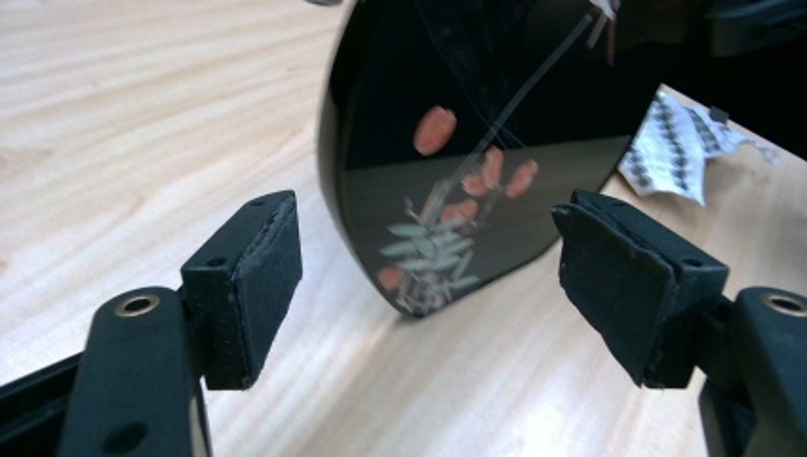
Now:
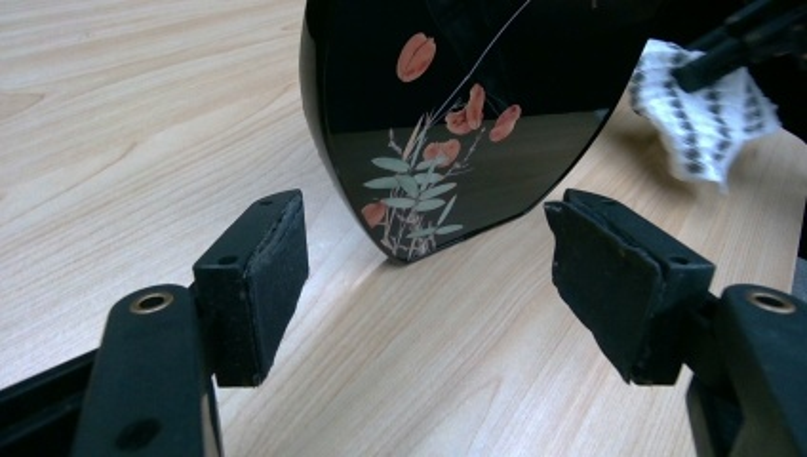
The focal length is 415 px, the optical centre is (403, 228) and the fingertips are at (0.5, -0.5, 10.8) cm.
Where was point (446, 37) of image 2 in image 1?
[468, 102]
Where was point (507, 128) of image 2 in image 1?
[523, 183]
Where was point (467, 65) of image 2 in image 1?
[482, 131]
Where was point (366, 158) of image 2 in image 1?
[381, 224]
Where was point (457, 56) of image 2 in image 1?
[476, 123]
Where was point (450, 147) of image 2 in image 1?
[467, 208]
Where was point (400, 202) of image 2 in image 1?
[416, 264]
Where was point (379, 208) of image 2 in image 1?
[395, 272]
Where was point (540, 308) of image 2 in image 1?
[559, 360]
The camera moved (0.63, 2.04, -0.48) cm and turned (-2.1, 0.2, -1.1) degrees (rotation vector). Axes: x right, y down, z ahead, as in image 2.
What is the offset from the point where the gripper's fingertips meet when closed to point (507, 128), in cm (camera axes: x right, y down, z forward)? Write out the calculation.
Match in image 1: (523, 183)
Lens distortion: small
With the camera's turn undone = (523, 183) rotated by (2.1, -0.2, 1.1) degrees = (523, 170)
Parallax in y = 170 - 128 = 42 px
Pixels from centre = 170 - 228 = -58 px
Depth = (focal length · move down - pixels from centre · move ahead) / parallax = (415 · 2.04 - (-58) · (-0.48)) / 42 = (846.6 - 27.84) / 42 = 818.76 / 42 = 19.5 cm
Right of the camera = (x - centre x) · depth / focal length = (507 - 403) · 19.5 / 415 = 4.9 cm
Down from the camera = (y - centre y) · depth / focal length = (128 - 228) · 19.5 / 415 = -4.7 cm
Offset = (right, down, depth) - fingertips = (4.9, -4.7, 19.5) - (0.5, -0.5, 10.8) = (4.4, -4.2, 8.7) cm
Is that point where the fingertips would close? no
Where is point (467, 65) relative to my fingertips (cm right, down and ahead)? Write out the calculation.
Match in image 1: (482, 131)
Lens distortion: small
With the camera's turn undone = (482, 131) rotated by (2.1, -0.2, 1.1) degrees = (483, 116)
Parallax in y = 116 - 65 = 51 px
Pixels from centre = 116 - 228 = -112 px
Depth = (focal length · move down - pixels from centre · move ahead) / parallax = (415 · 2.04 - (-112) · (-0.48)) / 51 = (846.6 - 53.76) / 51 = 792.84 / 51 = 15.5 cm
Right of the camera = (x - centre x) · depth / focal length = (467 - 403) · 15.5 / 415 = 2.4 cm
Down from the camera = (y - centre y) · depth / focal length = (65 - 228) · 15.5 / 415 = -6.1 cm
Offset = (right, down, depth) - fingertips = (2.4, -6.1, 15.5) - (0.5, -0.5, 10.8) = (1.9, -5.6, 4.7) cm
Is that point where the fingertips would close? no
